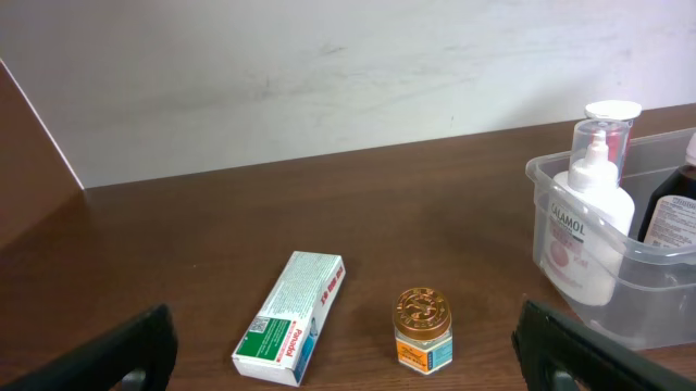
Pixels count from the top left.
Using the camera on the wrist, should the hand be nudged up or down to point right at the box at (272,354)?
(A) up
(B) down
(B)
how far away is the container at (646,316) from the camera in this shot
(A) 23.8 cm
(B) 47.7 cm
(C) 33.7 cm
(A)
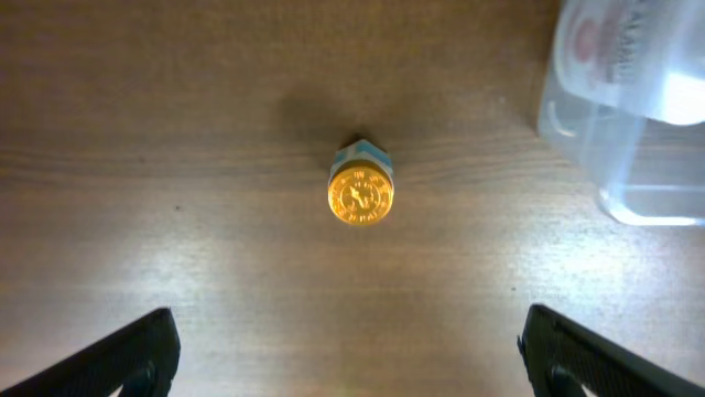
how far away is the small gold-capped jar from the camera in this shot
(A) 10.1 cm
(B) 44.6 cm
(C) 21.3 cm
(C)
